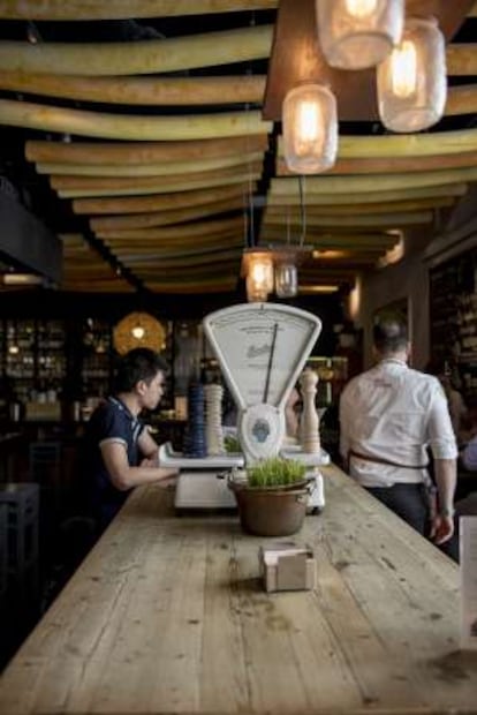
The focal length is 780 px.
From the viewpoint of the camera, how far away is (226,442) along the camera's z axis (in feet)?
9.45

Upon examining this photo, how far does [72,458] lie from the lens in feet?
29.2

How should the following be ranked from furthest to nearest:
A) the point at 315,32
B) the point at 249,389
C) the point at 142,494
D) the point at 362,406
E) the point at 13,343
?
the point at 13,343 > the point at 362,406 > the point at 142,494 > the point at 249,389 > the point at 315,32

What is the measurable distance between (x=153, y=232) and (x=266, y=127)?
2.90 meters

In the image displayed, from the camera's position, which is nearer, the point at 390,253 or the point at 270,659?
the point at 270,659

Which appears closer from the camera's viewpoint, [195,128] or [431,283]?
[195,128]

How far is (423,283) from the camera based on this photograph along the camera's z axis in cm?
811

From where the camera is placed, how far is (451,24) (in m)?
1.81

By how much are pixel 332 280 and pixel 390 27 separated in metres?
11.2

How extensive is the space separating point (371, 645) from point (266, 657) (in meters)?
0.20

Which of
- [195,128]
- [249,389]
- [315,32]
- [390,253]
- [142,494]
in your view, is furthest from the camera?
[390,253]

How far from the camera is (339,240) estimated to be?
328 inches

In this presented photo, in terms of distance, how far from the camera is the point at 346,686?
1206mm

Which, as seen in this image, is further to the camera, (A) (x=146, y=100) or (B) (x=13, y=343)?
(B) (x=13, y=343)

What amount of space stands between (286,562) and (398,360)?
2193 millimetres

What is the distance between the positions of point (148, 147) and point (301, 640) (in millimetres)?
4105

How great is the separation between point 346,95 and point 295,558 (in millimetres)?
1279

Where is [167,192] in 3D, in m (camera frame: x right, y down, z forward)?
(-0.55, -1.29, 6.04)

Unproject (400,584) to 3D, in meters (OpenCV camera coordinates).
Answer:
(0.37, 0.52, 1.77)

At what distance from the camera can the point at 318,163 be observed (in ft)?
7.64

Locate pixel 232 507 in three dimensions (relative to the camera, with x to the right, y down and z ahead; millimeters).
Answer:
(-21, 502, 2594)

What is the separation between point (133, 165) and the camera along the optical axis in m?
5.11

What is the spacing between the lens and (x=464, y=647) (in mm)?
1392
